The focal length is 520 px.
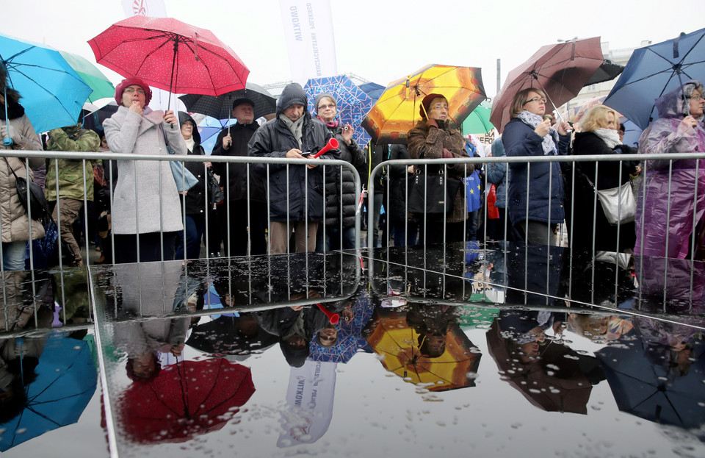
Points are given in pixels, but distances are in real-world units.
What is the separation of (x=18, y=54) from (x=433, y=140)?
186 inches

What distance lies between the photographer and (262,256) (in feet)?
11.5

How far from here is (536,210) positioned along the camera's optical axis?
4.99 meters

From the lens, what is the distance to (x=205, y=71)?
5426 mm

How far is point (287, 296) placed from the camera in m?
2.11

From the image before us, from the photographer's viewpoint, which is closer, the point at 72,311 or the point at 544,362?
the point at 544,362

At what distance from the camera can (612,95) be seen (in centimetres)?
593

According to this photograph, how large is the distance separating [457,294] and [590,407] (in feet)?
3.65

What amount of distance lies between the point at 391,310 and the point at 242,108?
5.44m

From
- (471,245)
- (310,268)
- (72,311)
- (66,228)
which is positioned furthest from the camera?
(66,228)

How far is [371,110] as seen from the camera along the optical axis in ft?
21.9

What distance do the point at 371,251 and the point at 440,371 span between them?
256cm

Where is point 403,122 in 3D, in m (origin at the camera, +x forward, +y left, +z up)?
(6.71, -0.65, 1.36)

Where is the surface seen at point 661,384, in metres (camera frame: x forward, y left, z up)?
(1.17, -0.69, -0.35)

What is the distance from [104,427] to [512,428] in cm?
76

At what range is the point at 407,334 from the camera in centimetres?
157

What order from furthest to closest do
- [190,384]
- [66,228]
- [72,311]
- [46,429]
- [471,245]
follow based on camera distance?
[66,228] → [471,245] → [72,311] → [190,384] → [46,429]

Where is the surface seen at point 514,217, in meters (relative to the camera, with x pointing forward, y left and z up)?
(5.12, -1.58, 0.11)

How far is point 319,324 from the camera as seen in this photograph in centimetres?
167

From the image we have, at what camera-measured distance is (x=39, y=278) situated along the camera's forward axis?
2.70m

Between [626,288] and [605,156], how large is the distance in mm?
2359

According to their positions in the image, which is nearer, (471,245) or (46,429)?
(46,429)

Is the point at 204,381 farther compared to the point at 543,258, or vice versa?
the point at 543,258
